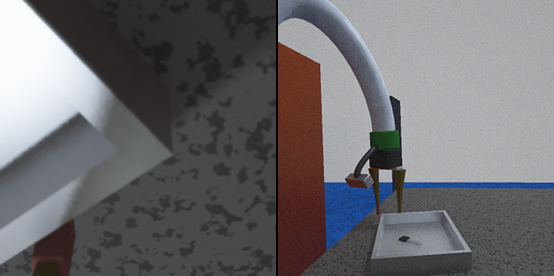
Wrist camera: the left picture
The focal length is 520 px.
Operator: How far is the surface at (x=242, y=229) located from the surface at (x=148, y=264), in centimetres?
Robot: 3 centimetres
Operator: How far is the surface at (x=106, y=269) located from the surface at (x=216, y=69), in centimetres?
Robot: 7 centimetres
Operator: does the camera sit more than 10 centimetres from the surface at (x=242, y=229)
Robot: yes
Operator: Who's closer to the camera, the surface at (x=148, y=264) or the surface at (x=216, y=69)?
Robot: the surface at (x=216, y=69)
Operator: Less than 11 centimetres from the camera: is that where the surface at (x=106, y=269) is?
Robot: no
